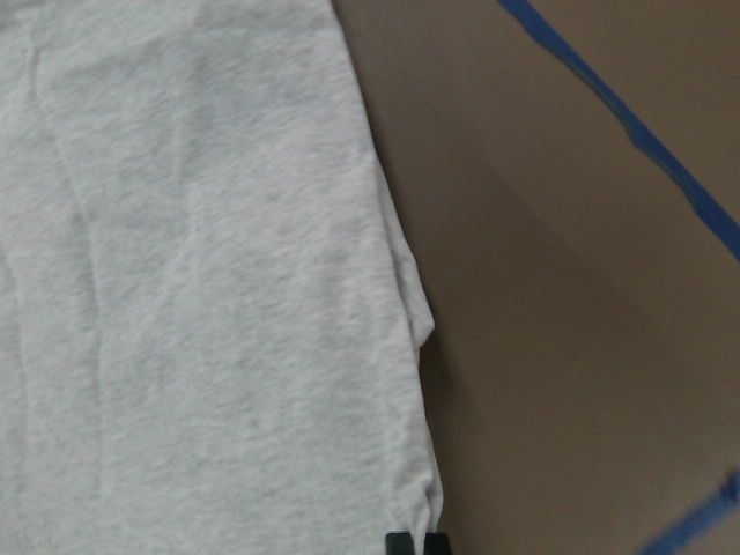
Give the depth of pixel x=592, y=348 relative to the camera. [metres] About 0.235 metres.
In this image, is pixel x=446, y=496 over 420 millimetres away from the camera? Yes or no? no
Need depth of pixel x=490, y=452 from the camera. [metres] Estimated at 0.235 metres.
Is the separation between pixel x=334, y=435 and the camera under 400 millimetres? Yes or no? yes
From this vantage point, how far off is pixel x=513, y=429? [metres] Approximately 0.235 metres.
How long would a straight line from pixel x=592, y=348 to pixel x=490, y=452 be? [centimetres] 6.4 centimetres
